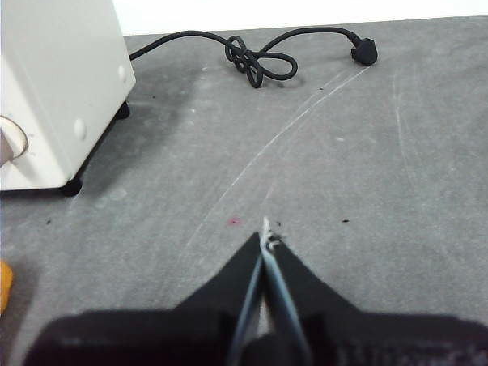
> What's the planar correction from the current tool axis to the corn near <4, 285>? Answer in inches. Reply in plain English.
Aligning the claw with the corn near <4, 285> in the gripper's own frame takes 6.6 inches left and 3.2 inches down.
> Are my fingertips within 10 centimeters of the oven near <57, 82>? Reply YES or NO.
NO.
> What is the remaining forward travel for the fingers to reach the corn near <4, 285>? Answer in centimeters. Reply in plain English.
Depth-wise, along the approach, the corn near <4, 285> lies in front of the fingers by 7.6 centimeters.
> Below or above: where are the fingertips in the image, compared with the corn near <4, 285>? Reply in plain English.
The fingertips appear above the corn near <4, 285> in the image.
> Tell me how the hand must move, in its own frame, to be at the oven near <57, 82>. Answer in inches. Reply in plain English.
The fingertips will meet the oven near <57, 82> after a gripper-frame move of 6.4 inches left, 1.3 inches up and 7.0 inches forward.
